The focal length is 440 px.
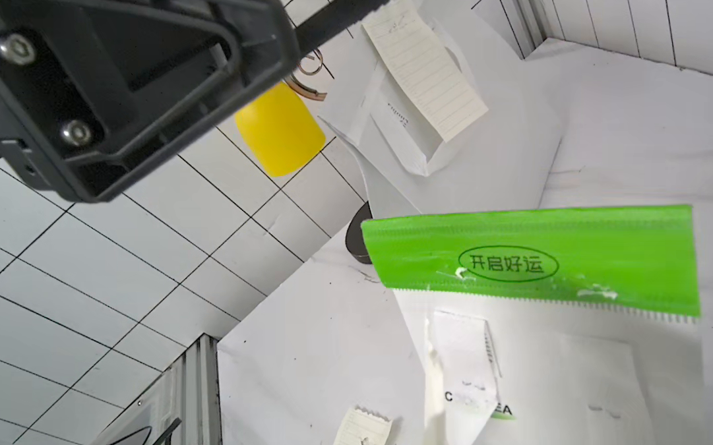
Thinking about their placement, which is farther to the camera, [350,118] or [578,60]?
[578,60]

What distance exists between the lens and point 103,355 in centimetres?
73.5

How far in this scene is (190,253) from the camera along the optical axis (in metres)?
0.708

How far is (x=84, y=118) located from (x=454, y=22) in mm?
385

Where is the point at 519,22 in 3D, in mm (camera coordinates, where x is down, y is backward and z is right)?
(-303, -694, 267)

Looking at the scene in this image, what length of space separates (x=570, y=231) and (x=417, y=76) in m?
0.308

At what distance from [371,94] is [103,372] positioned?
62.1 cm

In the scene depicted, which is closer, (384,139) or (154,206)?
(384,139)

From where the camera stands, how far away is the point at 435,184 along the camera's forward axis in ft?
1.275

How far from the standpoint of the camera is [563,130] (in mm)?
524

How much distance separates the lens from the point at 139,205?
25.93 inches

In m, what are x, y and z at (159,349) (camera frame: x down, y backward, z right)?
(0.188, -0.757, -0.300)

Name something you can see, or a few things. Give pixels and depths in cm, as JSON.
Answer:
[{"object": "receipt", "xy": [425, 68], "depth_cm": 41.1}]

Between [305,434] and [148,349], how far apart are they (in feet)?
1.199

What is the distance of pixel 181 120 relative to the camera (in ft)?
0.446

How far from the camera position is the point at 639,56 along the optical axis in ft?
1.747

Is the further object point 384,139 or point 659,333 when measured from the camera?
point 384,139

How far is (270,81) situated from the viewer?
0.119 m
